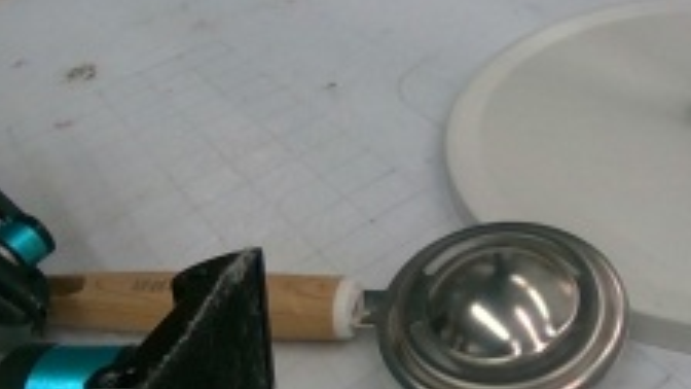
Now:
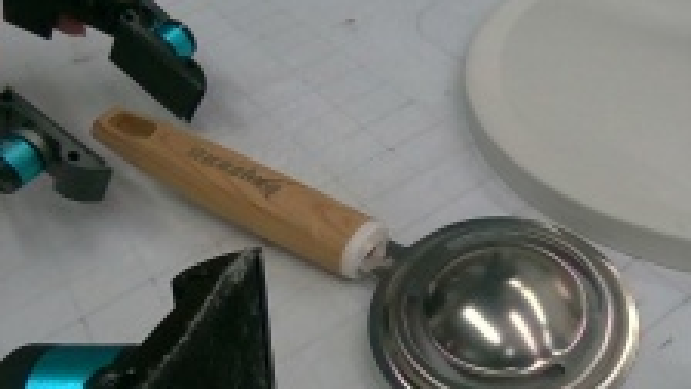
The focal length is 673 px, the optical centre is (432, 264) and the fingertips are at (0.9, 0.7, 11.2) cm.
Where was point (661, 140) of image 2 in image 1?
[639, 213]
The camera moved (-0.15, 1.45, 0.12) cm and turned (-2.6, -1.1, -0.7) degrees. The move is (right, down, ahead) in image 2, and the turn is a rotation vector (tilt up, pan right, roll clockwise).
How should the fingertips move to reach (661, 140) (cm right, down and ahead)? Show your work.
Same point in image 1: (639, 213)
Lens distortion: small
Without the rotation = (639, 213) rotated by (2.6, 1.1, 0.7) degrees = (655, 184)
Disparity in y = 184 - 140 = 44 px
Pixels from centre = 184 - 264 = -80 px
Depth = (focal length × move down - pixels from centre × move ahead) / disparity = (673 × 1.45 - (-80) × 0.12) / 44 = (975.85 - (-9.6)) / 44 = 985.45 / 44 = 22.4 cm
Right of the camera = (x - centre x) × depth / focal length = (661 - 432) × 22.4 / 673 = 7.6 cm
Down from the camera = (y - centre y) × depth / focal length = (140 - 264) × 22.4 / 673 = -4.1 cm
From the fingertips = (right, down, depth) - fingertips = (7.6, -4.1, 22.4) - (0.9, 0.7, 11.2) = (6.7, -4.8, 11.2) cm
Between the fingers? no
